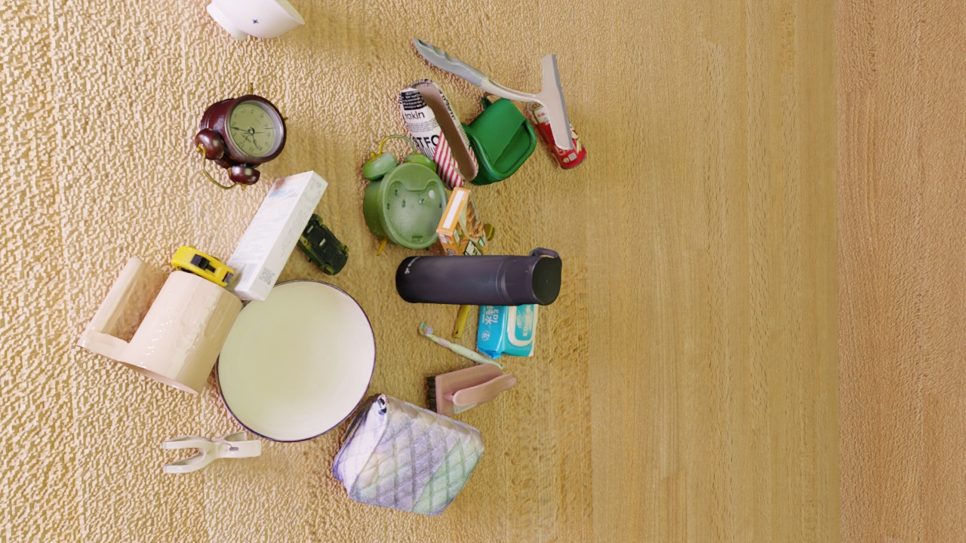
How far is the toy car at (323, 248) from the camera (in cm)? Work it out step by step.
Edges: (305, 227), (342, 269)
Physical span across the line of sight ≈ 6.9 cm
Span in the image = √((342 - 305)² + (269 - 227)²) = 56 px
Focal length ≈ 690 px
Distance from the camera = focal length · physical span / span in the image = 690 · 6.9 / 56 = 85.0 cm
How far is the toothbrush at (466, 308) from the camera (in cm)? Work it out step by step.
Edges: (490, 224), (457, 339)
Physical span across the line of sight ≈ 18.5 cm
Span in the image = √((490 - 457)² + (339 - 224)²) = 120 px
Distance from the camera = focal length · physical span / span in the image = 690 · 18.5 / 120 = 106.4 cm
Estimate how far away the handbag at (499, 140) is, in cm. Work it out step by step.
Edges: (485, 96), (485, 184)
Physical span across the line of sight ≈ 13.6 cm
Span in the image = 184 - 96 = 88 px
Distance from the camera = focal length · physical span / span in the image = 690 · 13.6 / 88 = 106.6 cm
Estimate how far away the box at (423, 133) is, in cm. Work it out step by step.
Edges: (411, 83), (464, 182)
Physical span across the line of sight ≈ 16.0 cm
Span in the image = √((464 - 411)² + (182 - 83)²) = 112 px
Distance from the camera = focal length · physical span / span in the image = 690 · 16.0 / 112 = 98.6 cm
